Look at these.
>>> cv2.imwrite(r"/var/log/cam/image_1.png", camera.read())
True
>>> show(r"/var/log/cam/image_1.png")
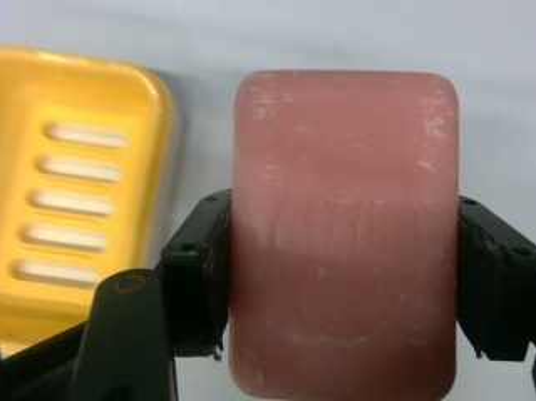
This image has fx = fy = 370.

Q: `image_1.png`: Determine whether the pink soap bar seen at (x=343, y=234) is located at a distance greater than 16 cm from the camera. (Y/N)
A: N
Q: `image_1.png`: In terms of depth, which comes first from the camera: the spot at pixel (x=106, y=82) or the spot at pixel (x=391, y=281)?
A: the spot at pixel (x=391, y=281)
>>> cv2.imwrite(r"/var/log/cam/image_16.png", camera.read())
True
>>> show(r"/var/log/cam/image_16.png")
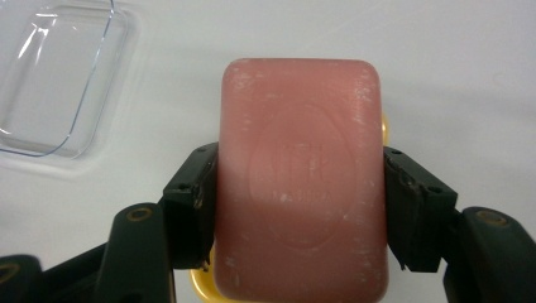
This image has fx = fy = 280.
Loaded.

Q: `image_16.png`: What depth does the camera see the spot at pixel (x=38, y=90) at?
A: ~22.4 cm
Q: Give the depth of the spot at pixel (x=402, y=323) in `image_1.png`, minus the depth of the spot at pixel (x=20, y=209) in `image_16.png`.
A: -13.5 cm
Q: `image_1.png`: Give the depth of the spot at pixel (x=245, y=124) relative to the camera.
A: ~7.5 cm
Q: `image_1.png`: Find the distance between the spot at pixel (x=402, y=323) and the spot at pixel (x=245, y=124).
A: ~5.1 cm
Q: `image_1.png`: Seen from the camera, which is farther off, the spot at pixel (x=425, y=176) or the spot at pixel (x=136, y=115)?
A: the spot at pixel (x=136, y=115)
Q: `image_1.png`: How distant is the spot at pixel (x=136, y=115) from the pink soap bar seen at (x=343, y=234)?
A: ~15.1 cm
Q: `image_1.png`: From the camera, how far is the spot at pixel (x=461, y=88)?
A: ~19.7 cm
